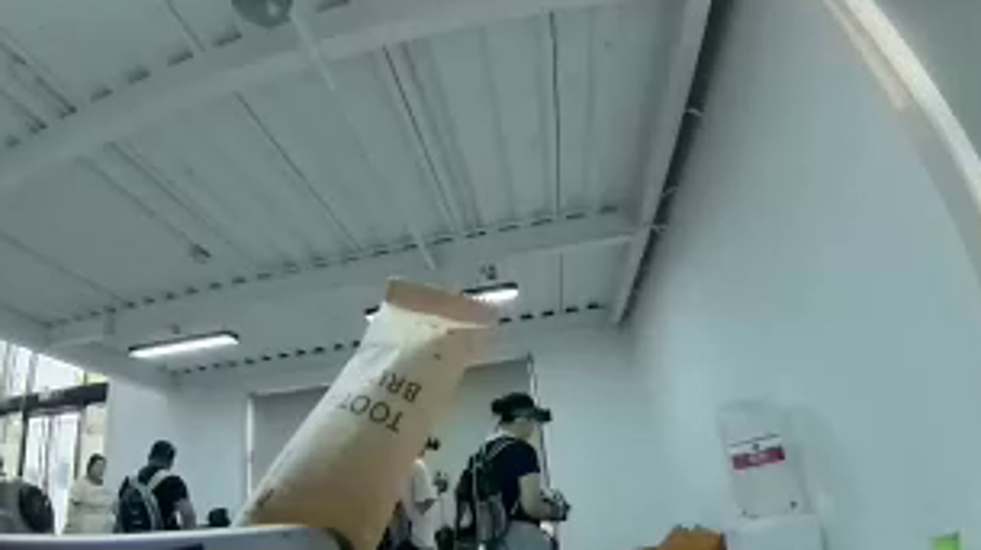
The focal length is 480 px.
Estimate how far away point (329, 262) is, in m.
3.635
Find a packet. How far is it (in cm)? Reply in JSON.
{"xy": [358, 416], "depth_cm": 15.0}
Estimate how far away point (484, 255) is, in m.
3.464
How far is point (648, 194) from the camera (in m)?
2.886
